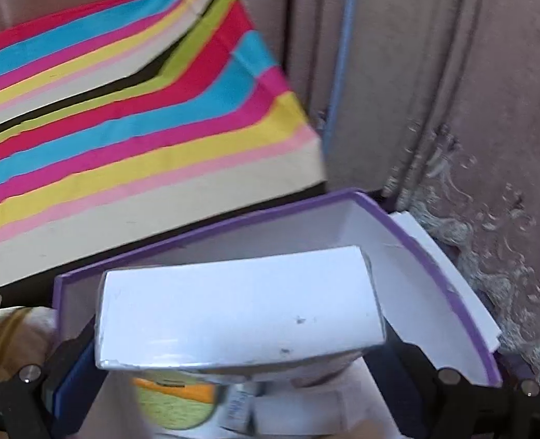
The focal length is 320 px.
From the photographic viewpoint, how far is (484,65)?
584 millimetres

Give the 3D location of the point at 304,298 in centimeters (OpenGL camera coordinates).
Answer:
(1.1, -2.3, -9.3)

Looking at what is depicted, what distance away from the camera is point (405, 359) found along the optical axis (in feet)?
0.262

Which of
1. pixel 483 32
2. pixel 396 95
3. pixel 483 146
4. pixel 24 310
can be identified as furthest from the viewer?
pixel 396 95

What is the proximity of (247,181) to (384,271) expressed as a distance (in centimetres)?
17.1

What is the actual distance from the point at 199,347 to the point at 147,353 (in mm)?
16

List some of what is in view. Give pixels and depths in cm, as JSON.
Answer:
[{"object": "plain white box", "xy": [237, 314], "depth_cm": 8.9}, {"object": "open purple-rimmed storage box", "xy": [418, 294], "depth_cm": 28.0}]

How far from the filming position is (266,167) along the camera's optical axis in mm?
340

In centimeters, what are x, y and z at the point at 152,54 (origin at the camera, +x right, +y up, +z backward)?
(-20.7, 30.0, -49.7)

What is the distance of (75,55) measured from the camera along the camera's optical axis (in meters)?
0.506

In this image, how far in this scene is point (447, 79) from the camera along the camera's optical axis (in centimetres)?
70.7

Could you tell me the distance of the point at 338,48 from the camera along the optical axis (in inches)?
24.78

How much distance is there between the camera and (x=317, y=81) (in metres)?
0.682

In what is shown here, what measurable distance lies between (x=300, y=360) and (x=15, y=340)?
0.716 feet

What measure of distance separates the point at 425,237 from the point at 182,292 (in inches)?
16.56

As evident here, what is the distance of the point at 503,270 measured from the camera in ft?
2.387

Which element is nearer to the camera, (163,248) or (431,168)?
(163,248)

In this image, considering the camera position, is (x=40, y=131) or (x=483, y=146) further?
(x=483, y=146)
